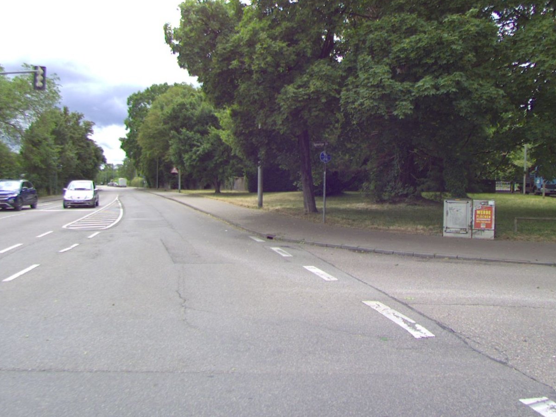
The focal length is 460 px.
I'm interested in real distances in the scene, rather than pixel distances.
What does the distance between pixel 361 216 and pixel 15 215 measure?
14.6 m

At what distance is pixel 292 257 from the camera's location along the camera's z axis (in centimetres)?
1032

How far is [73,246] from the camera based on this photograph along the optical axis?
11.2m

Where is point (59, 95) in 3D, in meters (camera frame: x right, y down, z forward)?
(-19.72, -9.77, 41.61)

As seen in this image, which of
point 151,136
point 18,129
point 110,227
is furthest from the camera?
point 151,136

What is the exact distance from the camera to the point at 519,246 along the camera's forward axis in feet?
38.2

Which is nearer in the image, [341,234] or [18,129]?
[341,234]

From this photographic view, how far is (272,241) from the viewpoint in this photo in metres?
13.4

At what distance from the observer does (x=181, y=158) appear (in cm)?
4746

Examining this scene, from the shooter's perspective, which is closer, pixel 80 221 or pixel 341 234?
pixel 341 234

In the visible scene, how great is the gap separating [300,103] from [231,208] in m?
12.6

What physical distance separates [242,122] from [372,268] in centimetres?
1201

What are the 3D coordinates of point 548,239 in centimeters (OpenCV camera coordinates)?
(751, 83, 1264)

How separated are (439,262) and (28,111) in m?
47.5

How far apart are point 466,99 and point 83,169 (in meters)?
72.6

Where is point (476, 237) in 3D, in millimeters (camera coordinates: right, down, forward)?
(5678, 801, 13054)

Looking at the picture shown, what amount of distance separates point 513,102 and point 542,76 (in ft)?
5.62

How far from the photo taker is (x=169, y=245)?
12.0m

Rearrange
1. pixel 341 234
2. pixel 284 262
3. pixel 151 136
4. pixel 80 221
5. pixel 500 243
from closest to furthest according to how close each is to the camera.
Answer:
pixel 284 262
pixel 500 243
pixel 341 234
pixel 80 221
pixel 151 136

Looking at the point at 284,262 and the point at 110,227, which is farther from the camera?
the point at 110,227

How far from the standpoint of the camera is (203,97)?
2204 cm

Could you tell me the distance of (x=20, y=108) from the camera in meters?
37.7

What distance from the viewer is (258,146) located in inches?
812
